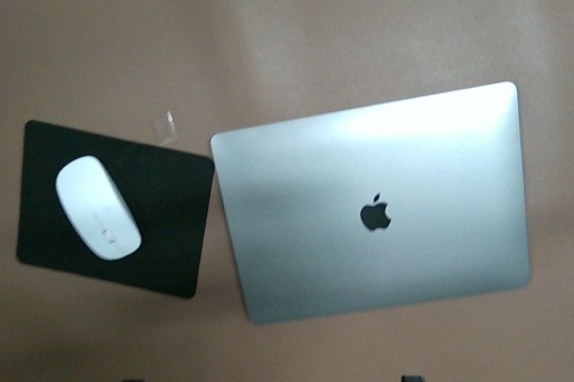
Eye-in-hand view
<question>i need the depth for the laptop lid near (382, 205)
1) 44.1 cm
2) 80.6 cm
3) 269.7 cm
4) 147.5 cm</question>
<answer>1</answer>
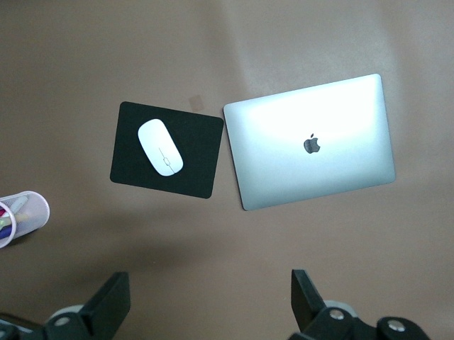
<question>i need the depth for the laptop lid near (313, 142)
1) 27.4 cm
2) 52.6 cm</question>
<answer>2</answer>
